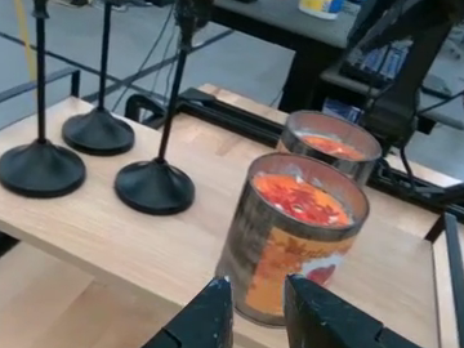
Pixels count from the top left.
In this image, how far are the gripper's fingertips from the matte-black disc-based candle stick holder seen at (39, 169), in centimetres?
26.3
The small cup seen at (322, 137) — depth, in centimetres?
31.5
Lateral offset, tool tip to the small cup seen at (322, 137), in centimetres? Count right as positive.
7.0
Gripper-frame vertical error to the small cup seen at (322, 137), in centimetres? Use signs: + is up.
0.4
